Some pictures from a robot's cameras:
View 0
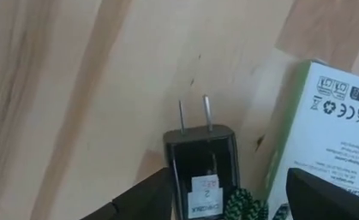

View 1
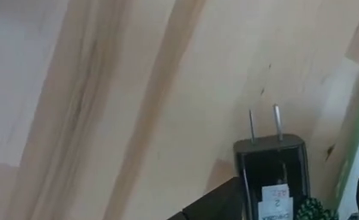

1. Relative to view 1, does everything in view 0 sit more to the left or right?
Left
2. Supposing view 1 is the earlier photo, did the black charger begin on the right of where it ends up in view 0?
Yes
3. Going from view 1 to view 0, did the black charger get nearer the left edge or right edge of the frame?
Left edge
